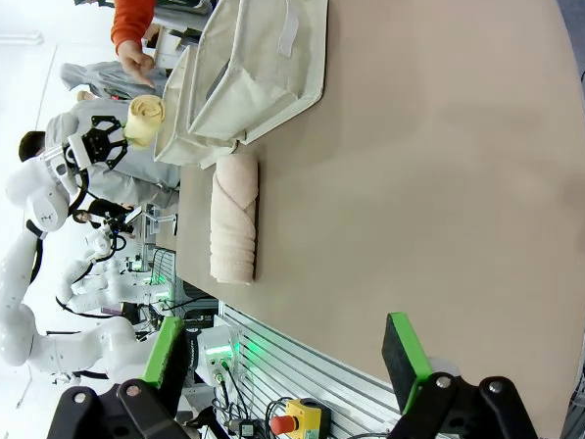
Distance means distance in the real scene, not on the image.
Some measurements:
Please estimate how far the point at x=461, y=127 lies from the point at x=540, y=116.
roughly 0.073 m
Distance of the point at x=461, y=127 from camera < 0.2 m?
no
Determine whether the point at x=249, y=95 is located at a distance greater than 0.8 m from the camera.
no
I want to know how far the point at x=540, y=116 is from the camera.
roughly 0.200 m
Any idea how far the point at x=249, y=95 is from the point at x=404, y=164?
roughly 0.231 m
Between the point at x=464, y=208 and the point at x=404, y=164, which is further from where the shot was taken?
the point at x=404, y=164
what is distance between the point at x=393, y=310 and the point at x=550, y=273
roughly 0.154 m
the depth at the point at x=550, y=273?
roughly 0.190 m
